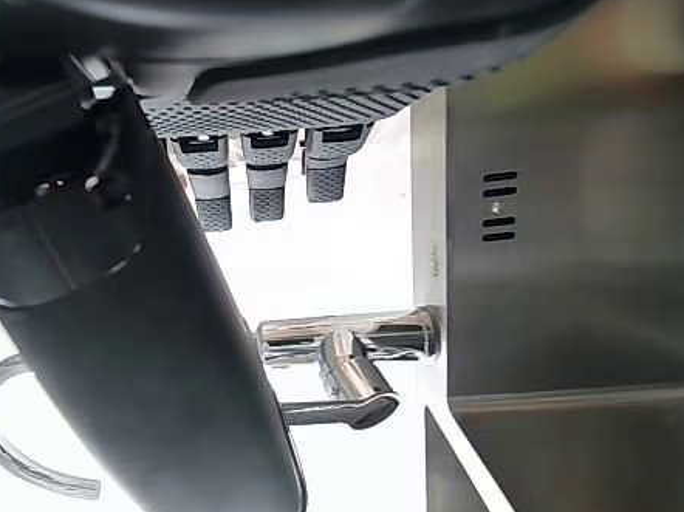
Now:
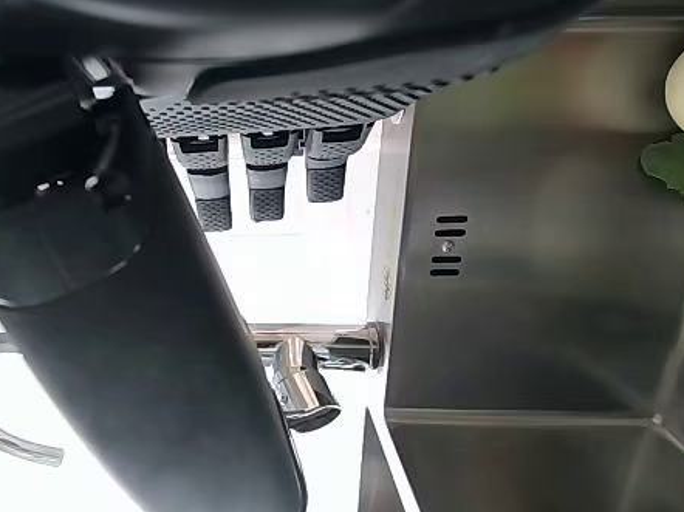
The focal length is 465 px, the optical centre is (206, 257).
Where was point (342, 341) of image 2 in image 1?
[386, 329]
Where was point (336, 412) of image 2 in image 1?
[395, 402]
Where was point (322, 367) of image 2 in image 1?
[369, 357]
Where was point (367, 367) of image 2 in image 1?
[420, 355]
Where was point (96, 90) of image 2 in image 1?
on the gripper
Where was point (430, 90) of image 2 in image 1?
on the gripper
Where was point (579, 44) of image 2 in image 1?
out of view
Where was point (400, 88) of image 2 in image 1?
on the gripper
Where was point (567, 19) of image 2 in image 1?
on the gripper
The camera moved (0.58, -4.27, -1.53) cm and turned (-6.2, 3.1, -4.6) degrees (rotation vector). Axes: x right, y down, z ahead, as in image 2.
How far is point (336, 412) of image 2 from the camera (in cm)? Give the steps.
In image 1: (395, 402)
Lens distortion: small
Without the rotation = (395, 402) rotated by (6.2, -3.1, 4.6) degrees = (352, 359)
Disparity in y = 359 - 412 = -53 px
Pixels from centre = 359 - 257 = 102 px
Depth = (focal length * move down - pixels from centre * move ahead) / disparity = (465 * (-4.27) - 102 * (-1.53)) / (-53) = (-1985.55 - (-156.06)) / (-53) = -1829.49 / (-53) = 34.5 cm
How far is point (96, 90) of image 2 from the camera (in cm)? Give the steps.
In image 1: it moves with the camera, so can't triangulate
Depth by eye: about 5.5 cm
